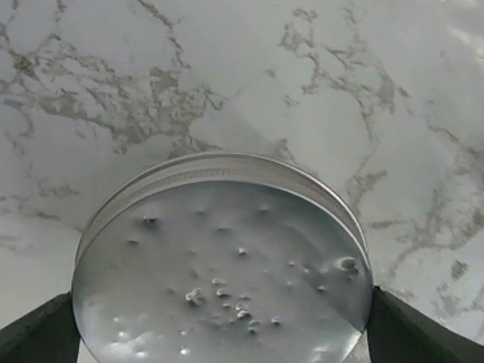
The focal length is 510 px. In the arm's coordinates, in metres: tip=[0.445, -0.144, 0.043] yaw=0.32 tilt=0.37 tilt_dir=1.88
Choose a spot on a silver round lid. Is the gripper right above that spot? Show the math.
Silver round lid: pixel (222, 283)
Spot straight below the gripper: (223, 302)
Offset right in the image ≈ 0.000 m
Offset up in the image ≈ 0.014 m
Image right, in the arm's axes = (cos(yaw), sin(yaw)) = (cos(0.32), sin(0.32)) = (0.949, 0.315)
Image up, in the arm's axes = (-sin(yaw), cos(yaw)) = (-0.315, 0.949)
Move = offset right × image right + offset up × image up = 0.000 × (0.949, 0.315) + 0.014 × (-0.315, 0.949) = (-0.004, 0.013) m
New position = tip + move = (0.445, -0.144) + (-0.004, 0.013) = (0.441, -0.131) m
Distance to move = √((-0.004)² + 0.013²) = 0.014 m
Lined up (within 0.02 m)? 0.014 < 0.02, so yes
